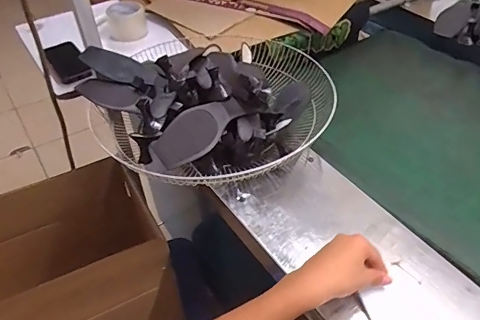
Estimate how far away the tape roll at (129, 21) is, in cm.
103.4
